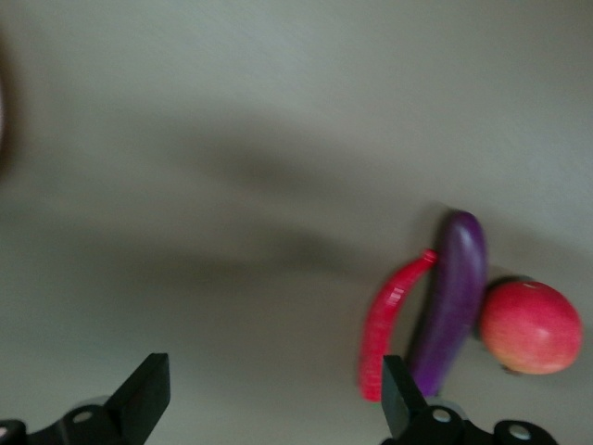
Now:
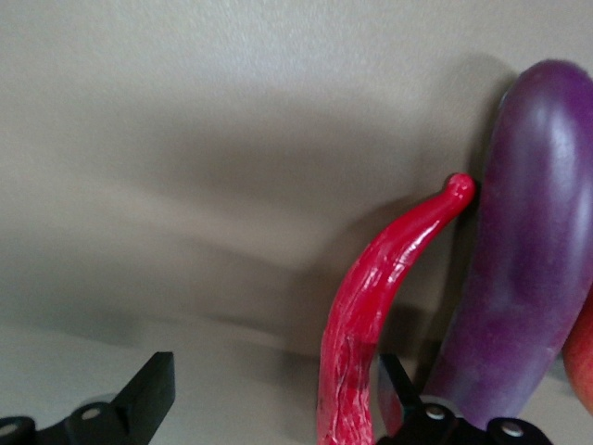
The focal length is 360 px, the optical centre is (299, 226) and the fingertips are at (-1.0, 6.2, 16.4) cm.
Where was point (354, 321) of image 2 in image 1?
[382, 317]
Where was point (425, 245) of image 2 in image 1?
[414, 282]
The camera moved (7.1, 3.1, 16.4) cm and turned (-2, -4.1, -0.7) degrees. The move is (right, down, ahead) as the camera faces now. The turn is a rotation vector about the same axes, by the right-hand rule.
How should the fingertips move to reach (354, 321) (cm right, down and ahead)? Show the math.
In image 1: (382, 317)
Lens distortion: small
With the camera's turn undone = (382, 317) rotated by (2, 4.1, 0.7) degrees = (408, 307)
Shift in x = 408 - 354 = 54 px
Pixels from centre = 408 - 299 = 109 px
Depth = (focal length × move right - pixels from centre × move ahead) / shift = (360 × 7.1 - 109 × 16.4) / 54 = (2556 - 1787.6) / 54 = 768.4 / 54 = 14.2 cm
Right of the camera = (x - centre x) × depth / focal length = (354 - 299) × 14.2 / 360 = 2.2 cm
Down from the camera = (y - centre y) × depth / focal length = (321 - 226) × 14.2 / 360 = 3.7 cm
From the fingertips = (right, down, depth) - fingertips = (2.2, 3.7, 14.2) - (-1.0, 6.2, 16.4) = (3.2, -2.5, -2.2) cm
Would closing now pinch that exact spot? no
